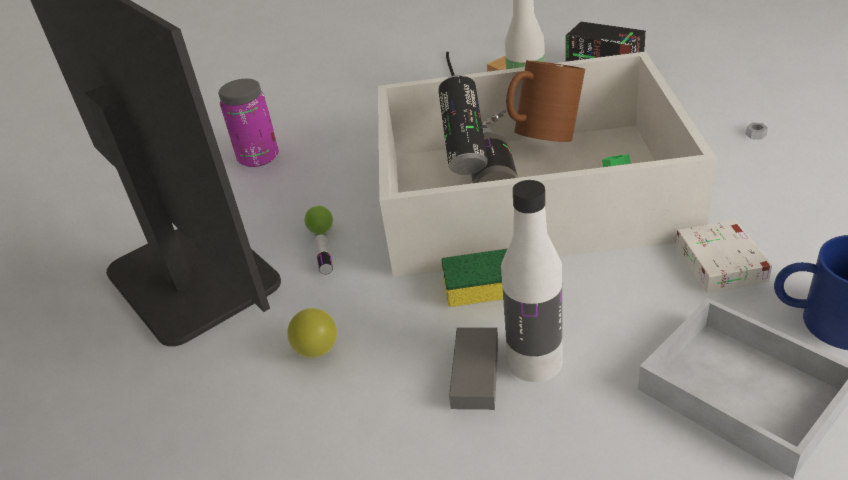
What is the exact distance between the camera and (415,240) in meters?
0.958

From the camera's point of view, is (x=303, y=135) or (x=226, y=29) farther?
(x=226, y=29)

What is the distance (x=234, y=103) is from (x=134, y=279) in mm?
310

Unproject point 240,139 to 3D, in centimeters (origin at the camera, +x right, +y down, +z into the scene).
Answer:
(-28.6, -15.7, 120.7)

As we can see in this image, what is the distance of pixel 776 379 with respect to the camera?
2.600 ft

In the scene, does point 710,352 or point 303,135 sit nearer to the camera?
point 710,352

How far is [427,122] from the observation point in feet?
3.886

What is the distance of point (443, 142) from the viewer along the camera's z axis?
120.8cm

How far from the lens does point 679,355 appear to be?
0.832 meters

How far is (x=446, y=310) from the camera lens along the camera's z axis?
36.70 inches

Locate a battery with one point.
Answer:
[323,254]

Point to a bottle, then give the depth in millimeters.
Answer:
[532, 290], 748 millimeters

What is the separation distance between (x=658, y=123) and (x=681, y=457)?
0.515 meters

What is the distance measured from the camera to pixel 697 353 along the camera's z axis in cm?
83.1

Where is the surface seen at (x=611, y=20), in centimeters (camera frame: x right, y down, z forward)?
(37.1, -43.4, 153.1)

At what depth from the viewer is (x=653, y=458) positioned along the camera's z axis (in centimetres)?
73.9

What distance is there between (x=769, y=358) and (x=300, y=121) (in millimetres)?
853

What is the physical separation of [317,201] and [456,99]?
0.854ft

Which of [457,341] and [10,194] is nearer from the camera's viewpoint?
[457,341]
